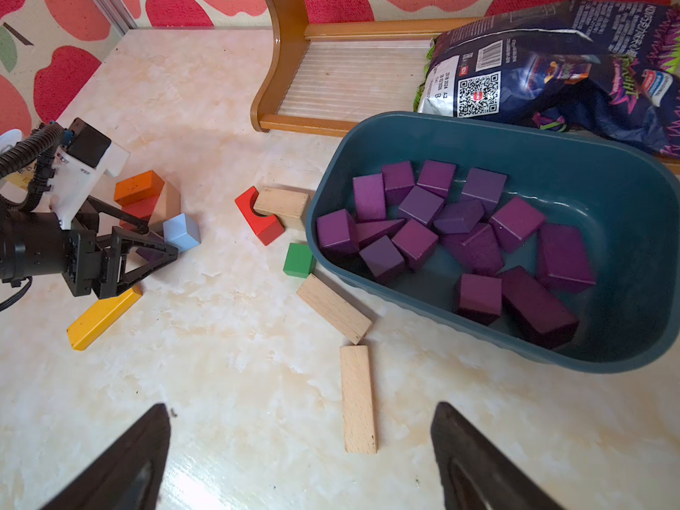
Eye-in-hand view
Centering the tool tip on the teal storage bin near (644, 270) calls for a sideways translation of 237 mm right.
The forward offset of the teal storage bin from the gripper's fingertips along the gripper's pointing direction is 117 mm.
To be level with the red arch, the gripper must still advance 244 mm.
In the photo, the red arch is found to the left of the gripper.
